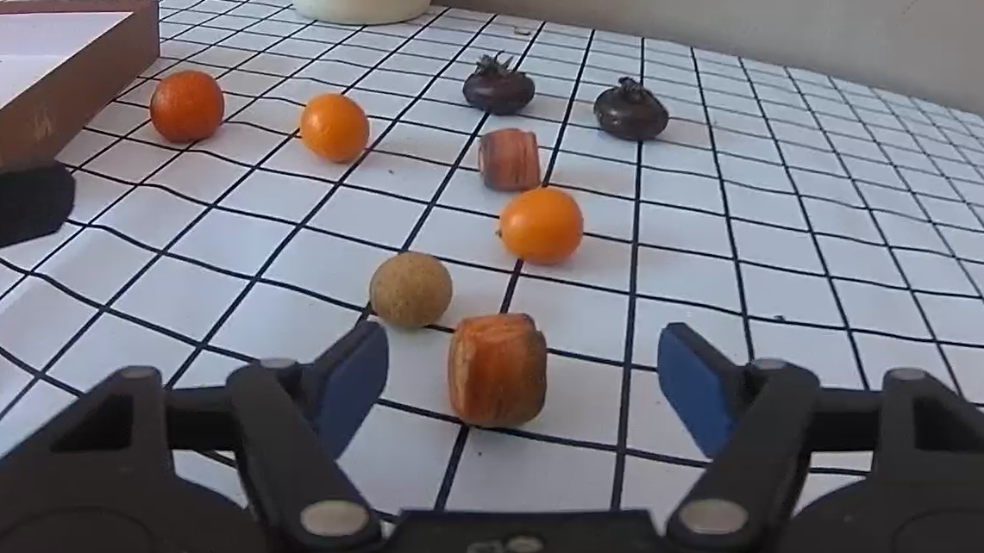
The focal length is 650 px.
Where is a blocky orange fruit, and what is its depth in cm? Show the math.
Position in the image: (497, 380)
Edge pixels: (447, 371), (547, 371)
Size in the image = 547 - 447 = 100 px
Real size: about 2.8 cm
Depth = focal length * real size / size in the image = 650 * 2.8 / 100 = 18.2 cm
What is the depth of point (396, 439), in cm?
17.6
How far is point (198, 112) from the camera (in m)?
0.309
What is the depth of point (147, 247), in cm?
23.5
